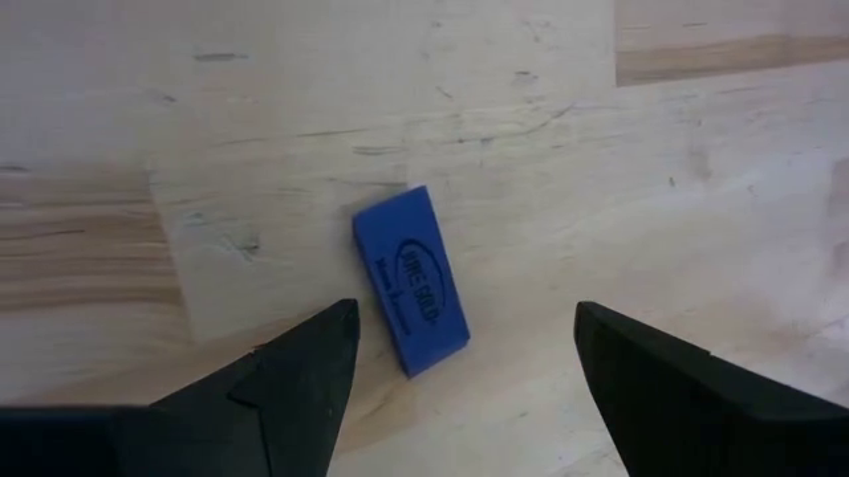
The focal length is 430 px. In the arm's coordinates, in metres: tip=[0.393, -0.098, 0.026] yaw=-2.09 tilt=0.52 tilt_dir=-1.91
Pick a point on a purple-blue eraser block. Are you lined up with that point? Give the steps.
Purple-blue eraser block: at (395, 229)
Going straight down, the gripper lands at: (449, 306)
Error right in the image ≈ -0.015 m
Error up in the image ≈ 0.022 m
Image right, in the arm's axes = (cos(yaw), sin(yaw)) = (cos(-2.09), sin(-2.09)) = (-0.496, -0.868)
Image up, in the arm's axes = (-sin(yaw), cos(yaw)) = (0.868, -0.496)
Move = error right × image right + error up × image up = -0.015 × (-0.496, -0.868) + 0.022 × (0.868, -0.496) = (0.027, 0.002) m
Goal = tip + move = (0.393, -0.098) + (0.027, 0.002) = (0.420, -0.096) m
Length of the move = √(0.027² + 0.002²) = 0.027 m
Lined up (within 0.02 m)? 0.027 ≥ 0.02, so no
